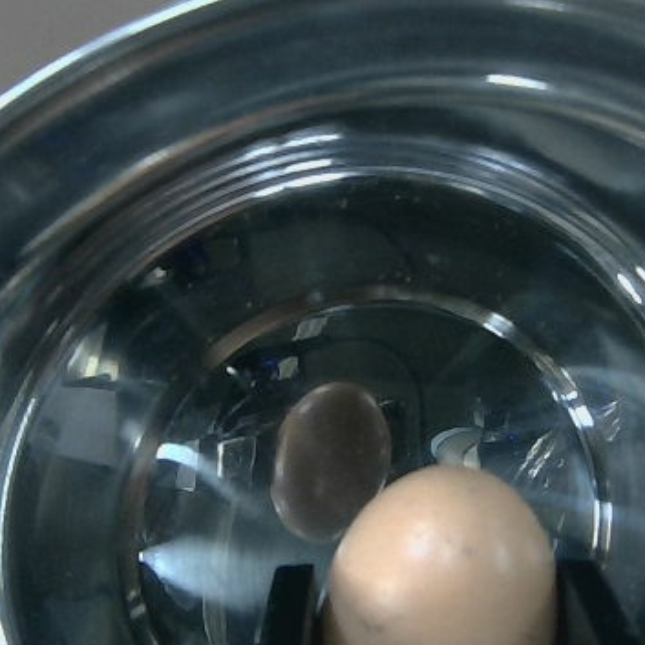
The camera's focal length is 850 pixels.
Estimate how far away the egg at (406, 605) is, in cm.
14.5
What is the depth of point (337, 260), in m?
0.226
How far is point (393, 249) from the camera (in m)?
0.229
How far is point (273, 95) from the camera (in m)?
0.153
